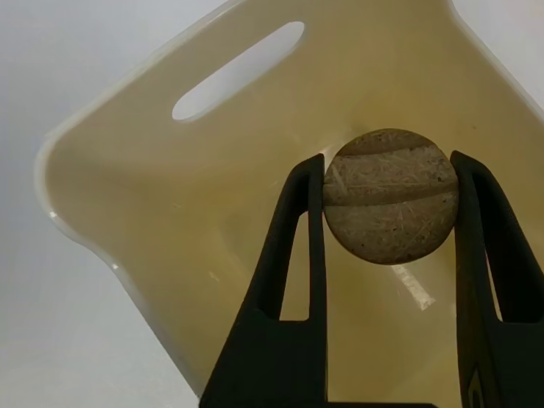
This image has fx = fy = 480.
Operator: Left or right: which direction should I push the small tan-brown stubby cylinder near column 391, row 183 to close its gap with the photo's centre line?
Robot: left
Operator: Compared with the spot now at the image centre, does the small tan-brown stubby cylinder near column 391, row 183 slip out of the picture later or earlier when the camera turns left?
Robot: earlier
